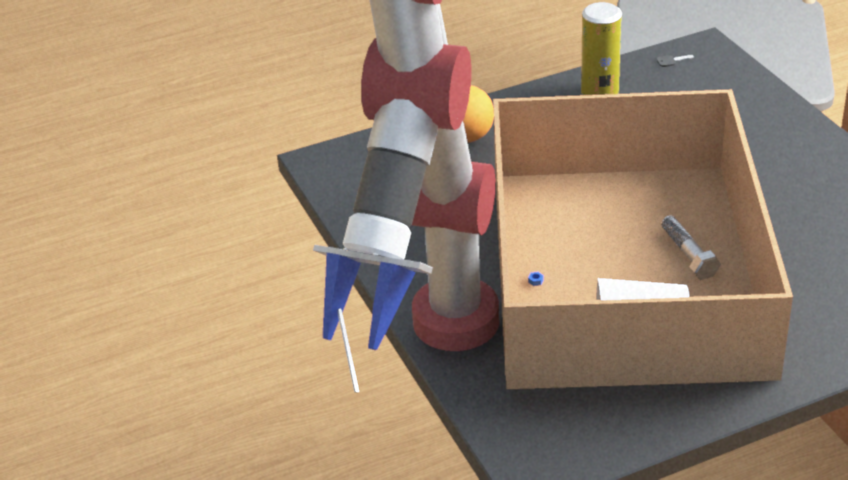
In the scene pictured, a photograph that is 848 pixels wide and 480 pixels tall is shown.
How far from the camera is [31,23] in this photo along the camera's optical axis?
4.160 meters

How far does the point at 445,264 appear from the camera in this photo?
5.188 ft

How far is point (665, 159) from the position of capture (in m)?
1.872

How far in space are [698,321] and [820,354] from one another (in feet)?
0.578

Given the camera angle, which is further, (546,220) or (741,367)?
(546,220)

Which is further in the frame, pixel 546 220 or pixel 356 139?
pixel 356 139

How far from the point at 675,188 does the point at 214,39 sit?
7.921 ft

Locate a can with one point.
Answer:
[600,49]

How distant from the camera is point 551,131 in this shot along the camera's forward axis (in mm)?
1847

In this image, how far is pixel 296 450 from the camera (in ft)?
9.125

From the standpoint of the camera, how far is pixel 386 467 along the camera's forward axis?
2.734m

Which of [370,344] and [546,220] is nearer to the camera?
[370,344]

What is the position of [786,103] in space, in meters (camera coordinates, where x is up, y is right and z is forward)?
(0.189, 0.502, 1.996)

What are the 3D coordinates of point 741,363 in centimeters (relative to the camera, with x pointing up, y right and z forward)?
(-13.4, 34.4, 155.8)

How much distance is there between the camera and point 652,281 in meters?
1.710

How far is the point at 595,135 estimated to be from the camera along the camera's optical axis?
72.83 inches

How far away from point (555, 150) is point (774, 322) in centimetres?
44.7

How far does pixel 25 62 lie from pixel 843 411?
2430mm
